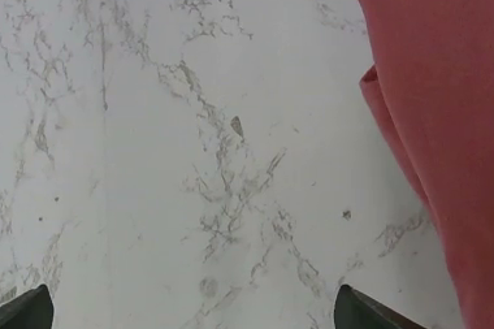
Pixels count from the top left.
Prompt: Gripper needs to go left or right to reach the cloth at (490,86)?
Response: I'm going with right.

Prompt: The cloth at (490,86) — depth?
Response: Close to 7.5 inches.

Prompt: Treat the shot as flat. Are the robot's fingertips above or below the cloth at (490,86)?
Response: In the shot, the robot's fingertips are below the cloth at (490,86).

